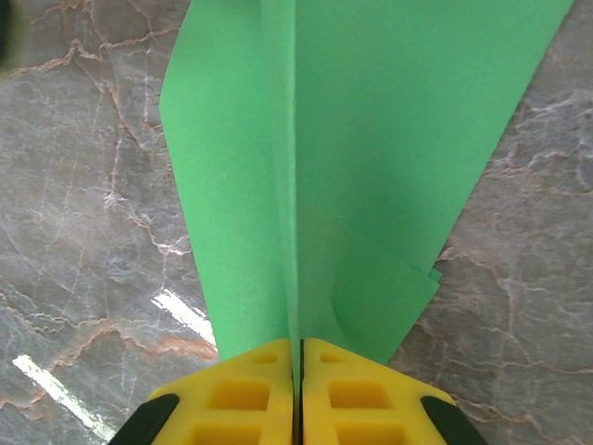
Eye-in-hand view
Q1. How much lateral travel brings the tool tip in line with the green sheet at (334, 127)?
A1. right: 0.9 centimeters

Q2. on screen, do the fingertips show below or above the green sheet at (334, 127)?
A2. below

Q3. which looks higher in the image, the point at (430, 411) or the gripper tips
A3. the gripper tips

